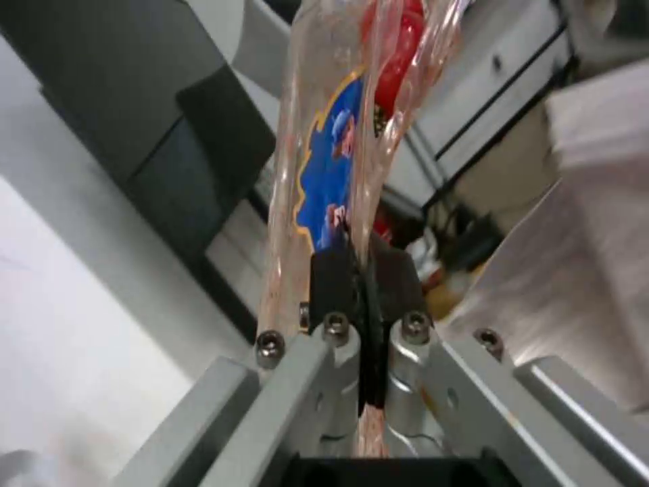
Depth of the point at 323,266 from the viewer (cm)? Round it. 12 centimeters
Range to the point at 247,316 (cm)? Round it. 83 centimeters
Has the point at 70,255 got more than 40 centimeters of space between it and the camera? yes
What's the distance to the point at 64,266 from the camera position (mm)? 661 millimeters
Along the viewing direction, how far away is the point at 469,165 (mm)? 2894 millimeters
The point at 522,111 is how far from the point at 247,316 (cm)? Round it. 283 centimeters
